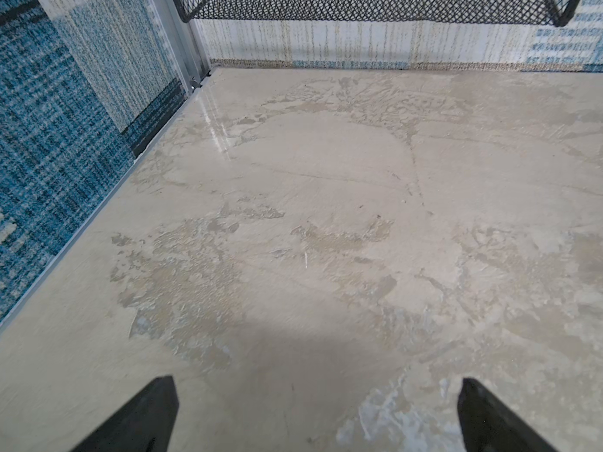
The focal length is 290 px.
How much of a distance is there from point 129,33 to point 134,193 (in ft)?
0.676

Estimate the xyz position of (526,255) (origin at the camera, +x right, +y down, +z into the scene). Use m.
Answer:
(0.148, 0.018, 0.185)

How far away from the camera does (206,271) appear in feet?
0.683

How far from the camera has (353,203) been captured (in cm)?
23.0

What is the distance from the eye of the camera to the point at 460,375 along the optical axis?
14.9 centimetres

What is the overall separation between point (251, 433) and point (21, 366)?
0.149 meters

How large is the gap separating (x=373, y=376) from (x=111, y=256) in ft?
0.663

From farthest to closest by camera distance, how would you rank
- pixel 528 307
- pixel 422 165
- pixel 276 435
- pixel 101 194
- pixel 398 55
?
pixel 398 55 → pixel 101 194 → pixel 422 165 → pixel 528 307 → pixel 276 435

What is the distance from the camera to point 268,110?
0.327 metres

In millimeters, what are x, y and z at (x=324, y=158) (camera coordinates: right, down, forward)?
(21, -58, 267)

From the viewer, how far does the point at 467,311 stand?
16.8 centimetres

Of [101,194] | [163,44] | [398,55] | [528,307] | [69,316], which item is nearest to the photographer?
[528,307]

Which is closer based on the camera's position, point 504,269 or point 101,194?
point 504,269

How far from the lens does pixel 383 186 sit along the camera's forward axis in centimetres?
23.7

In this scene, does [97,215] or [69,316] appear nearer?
[69,316]

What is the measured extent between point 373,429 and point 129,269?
18.7 centimetres

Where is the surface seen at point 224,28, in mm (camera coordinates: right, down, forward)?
(-103, -251, 404)

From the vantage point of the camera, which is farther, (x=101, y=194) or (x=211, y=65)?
(x=211, y=65)

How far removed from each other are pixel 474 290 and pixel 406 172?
0.351 ft

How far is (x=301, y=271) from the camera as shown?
7.84 inches

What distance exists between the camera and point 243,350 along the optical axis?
0.172 metres

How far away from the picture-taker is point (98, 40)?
316 millimetres

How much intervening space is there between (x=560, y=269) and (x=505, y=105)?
18.1cm
